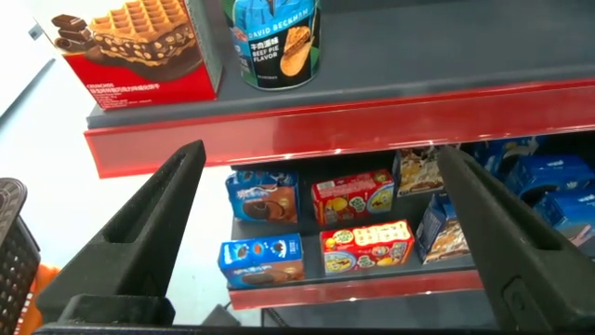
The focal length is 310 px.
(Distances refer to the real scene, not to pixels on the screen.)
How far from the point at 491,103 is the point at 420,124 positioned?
0.176ft

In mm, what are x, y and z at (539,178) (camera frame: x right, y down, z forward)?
(398, 11, 498)

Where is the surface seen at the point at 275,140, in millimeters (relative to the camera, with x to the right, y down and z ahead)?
(-18, -25, 241)

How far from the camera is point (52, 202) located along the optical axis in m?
1.401

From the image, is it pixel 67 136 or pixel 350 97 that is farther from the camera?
pixel 67 136

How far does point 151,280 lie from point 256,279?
0.465m

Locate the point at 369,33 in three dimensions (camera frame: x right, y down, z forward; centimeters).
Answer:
(6.8, -13.1, 28.9)

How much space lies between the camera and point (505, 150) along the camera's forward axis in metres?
0.583

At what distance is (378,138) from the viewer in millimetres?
243

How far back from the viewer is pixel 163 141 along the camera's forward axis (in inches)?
9.44

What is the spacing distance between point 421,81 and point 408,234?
32.5 centimetres

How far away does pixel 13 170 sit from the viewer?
151.7 cm

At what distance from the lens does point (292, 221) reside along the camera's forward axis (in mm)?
625

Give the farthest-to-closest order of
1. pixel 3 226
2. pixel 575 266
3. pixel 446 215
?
pixel 446 215
pixel 3 226
pixel 575 266

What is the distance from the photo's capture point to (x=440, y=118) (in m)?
0.235

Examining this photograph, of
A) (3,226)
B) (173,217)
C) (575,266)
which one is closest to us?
(575,266)

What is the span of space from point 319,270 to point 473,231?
46.7cm

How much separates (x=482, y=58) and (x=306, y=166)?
16.51 inches

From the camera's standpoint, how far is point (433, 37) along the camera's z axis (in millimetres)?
275

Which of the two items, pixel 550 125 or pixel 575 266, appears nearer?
pixel 575 266

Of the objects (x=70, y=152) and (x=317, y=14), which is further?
(x=70, y=152)

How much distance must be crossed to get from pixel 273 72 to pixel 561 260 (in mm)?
203

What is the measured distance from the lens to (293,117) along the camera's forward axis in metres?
0.232
